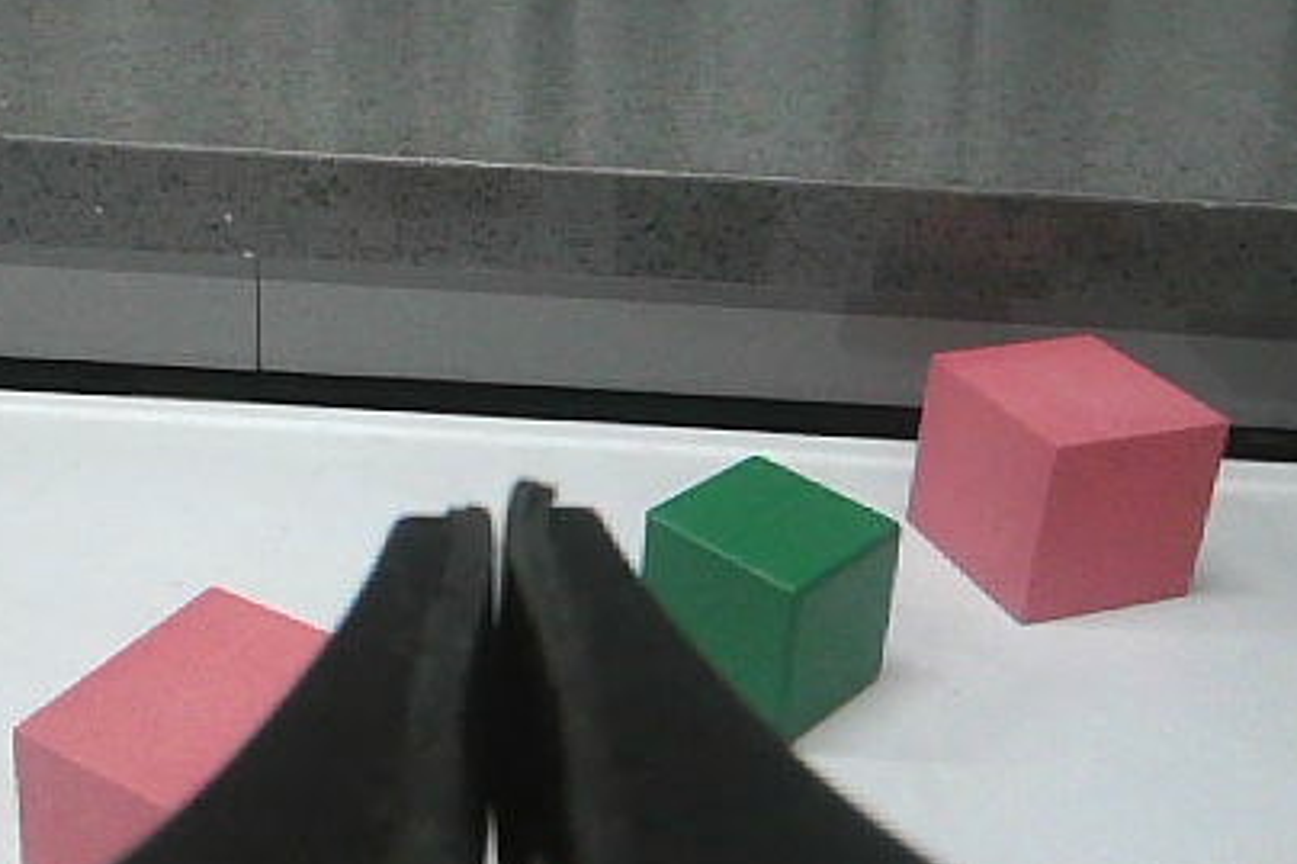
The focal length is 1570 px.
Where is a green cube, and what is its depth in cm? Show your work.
Position in the image: (768, 586)
Edge pixels: (702, 480), (879, 676)
Size in the image = √((879 - 702)² + (676 - 480)²) = 264 px
Physical size ≈ 7.0 cm
Distance = focal length × physical size / size in the image = 1570 × 7.0 / 264 = 41.6 cm
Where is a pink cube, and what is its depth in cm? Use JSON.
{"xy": [187, 753], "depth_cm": 30.3}
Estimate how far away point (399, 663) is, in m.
0.095
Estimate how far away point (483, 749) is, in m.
0.103
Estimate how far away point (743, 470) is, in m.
0.437
